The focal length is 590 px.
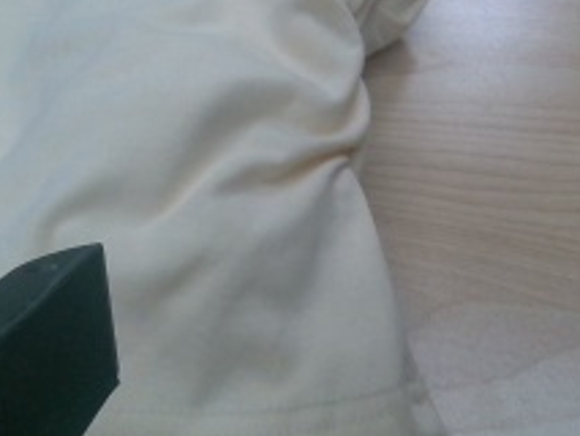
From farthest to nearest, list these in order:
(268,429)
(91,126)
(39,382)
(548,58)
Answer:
(548,58) > (91,126) > (268,429) > (39,382)

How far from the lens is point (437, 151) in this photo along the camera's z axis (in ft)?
0.634

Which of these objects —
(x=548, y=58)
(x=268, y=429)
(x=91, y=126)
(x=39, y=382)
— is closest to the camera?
(x=39, y=382)

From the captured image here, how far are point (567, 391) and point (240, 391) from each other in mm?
85

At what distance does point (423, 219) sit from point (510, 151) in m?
0.041

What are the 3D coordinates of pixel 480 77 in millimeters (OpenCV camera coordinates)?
(69, -51, 210)

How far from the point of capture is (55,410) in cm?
7.5

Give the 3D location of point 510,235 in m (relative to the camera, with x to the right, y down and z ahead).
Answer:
(0.067, 0.005, 0.174)

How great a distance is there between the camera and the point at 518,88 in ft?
0.674

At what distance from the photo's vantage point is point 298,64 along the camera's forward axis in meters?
0.170

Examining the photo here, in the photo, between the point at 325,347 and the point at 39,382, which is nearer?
the point at 39,382

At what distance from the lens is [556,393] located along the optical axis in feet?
0.485

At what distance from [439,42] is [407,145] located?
5.3cm

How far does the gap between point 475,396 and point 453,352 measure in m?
0.013

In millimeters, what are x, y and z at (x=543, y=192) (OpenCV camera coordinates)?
(80, -8, 181)

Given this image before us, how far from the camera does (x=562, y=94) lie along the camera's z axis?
20.2 cm

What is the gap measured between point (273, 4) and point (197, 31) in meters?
0.025

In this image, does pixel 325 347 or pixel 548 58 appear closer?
pixel 325 347

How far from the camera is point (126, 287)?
13.4cm

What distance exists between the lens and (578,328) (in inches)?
6.17

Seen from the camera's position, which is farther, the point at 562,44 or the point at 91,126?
the point at 562,44

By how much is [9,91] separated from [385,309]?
139mm

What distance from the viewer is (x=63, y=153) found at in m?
0.151
